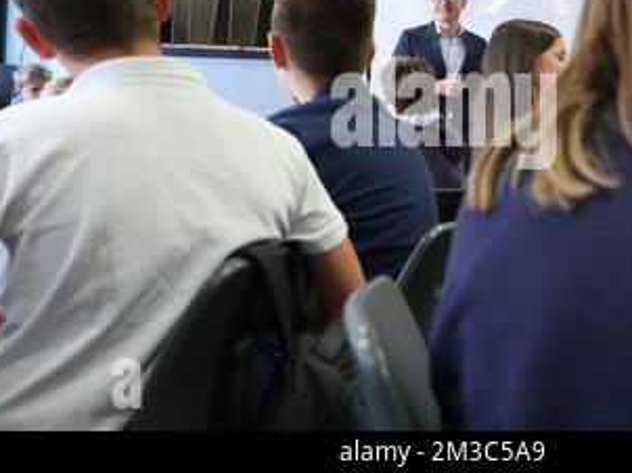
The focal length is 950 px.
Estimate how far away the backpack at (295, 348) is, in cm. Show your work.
Edge pixels: (295, 243), (303, 430)
Physical size ~ 24.9 cm
Size in the image = sqrt((303 - 295)**2 + (430 - 243)**2) = 187 px
Distance = focal length * physical size / size in the image = 950 * 24.9 / 187 = 126.5 cm
